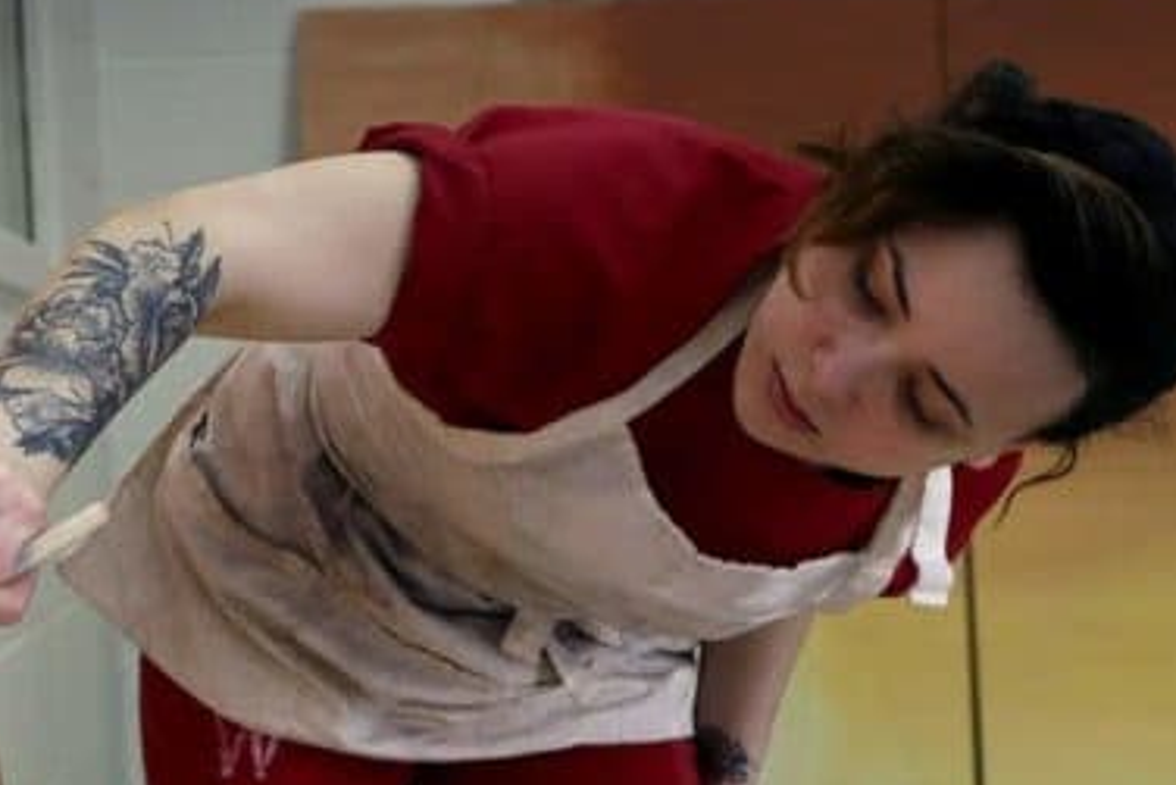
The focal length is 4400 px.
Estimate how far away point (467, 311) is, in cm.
251.9
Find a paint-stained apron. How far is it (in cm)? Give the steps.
Position in the image: (442, 564)
Edges: (73, 558), (942, 583)
Size in the image = sqrt((942 - 73)**2 + (583 - 558)**2) = 869 px
Actual size ~ 54.2 cm
Depth = focal length * actual size / size in the image = 4400 * 54.2 / 869 = 274.4 cm
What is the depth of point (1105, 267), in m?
2.421
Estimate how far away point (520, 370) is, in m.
2.556
